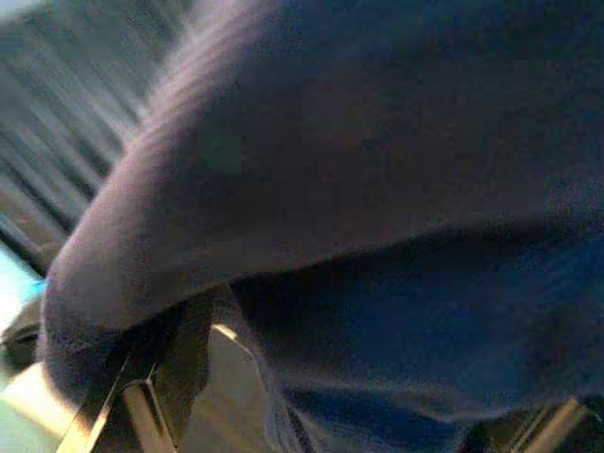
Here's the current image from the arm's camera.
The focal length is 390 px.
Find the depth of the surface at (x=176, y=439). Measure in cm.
About 6.9 cm.

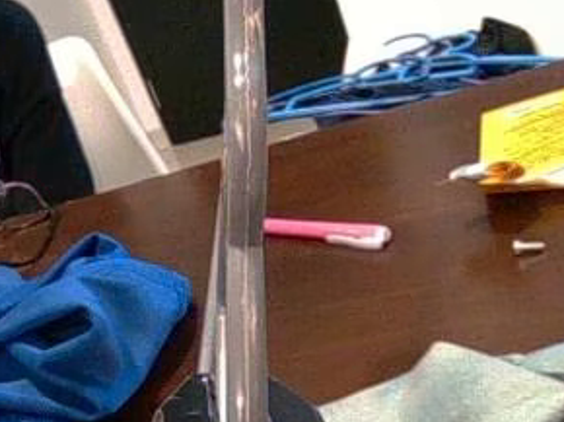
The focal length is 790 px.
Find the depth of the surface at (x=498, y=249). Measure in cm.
About 36.3 cm.

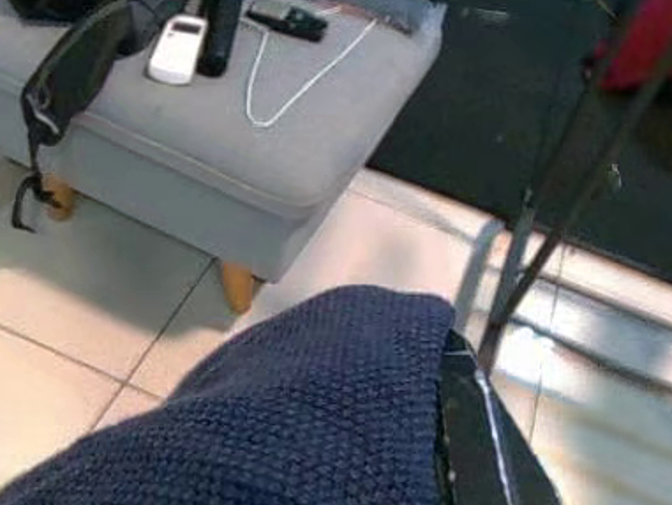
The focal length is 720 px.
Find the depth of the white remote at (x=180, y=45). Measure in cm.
About 92.5 cm.

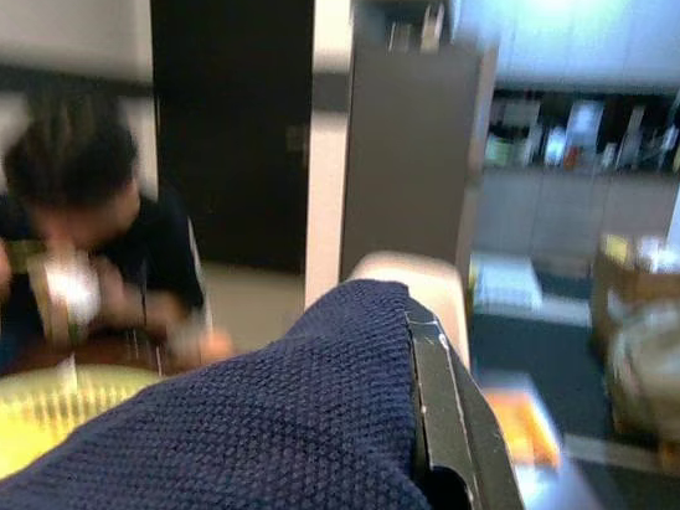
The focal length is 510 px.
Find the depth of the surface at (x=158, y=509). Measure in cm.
About 5.9 cm.

